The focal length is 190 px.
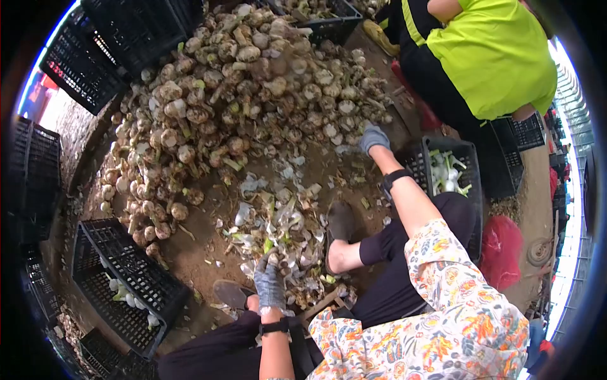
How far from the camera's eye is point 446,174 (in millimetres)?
523

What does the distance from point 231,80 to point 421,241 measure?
51.6 centimetres

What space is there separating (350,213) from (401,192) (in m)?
0.29

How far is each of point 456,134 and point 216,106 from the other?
3.424 ft

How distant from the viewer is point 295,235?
595 millimetres

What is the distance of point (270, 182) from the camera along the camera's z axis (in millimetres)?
613

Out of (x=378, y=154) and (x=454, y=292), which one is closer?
(x=454, y=292)

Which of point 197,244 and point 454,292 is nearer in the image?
point 454,292

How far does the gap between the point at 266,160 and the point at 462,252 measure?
1.908ft

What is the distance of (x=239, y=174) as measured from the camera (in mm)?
590

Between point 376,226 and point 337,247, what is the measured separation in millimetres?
201

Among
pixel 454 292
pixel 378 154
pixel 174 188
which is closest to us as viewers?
pixel 454 292

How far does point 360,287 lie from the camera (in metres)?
0.65

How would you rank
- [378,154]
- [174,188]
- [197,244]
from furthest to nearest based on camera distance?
1. [197,244]
2. [174,188]
3. [378,154]

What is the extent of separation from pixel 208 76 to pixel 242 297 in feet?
2.06

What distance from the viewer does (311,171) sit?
0.64 meters

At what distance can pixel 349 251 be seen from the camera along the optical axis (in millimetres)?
522

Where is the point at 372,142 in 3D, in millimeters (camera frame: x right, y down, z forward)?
(167, -120, 433)

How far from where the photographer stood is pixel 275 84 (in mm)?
439

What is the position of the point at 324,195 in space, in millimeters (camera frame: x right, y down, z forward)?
(74, 9, 646)

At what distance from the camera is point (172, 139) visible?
1.302 feet

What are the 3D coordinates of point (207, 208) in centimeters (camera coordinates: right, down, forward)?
(-30.8, 4.9, 57.5)
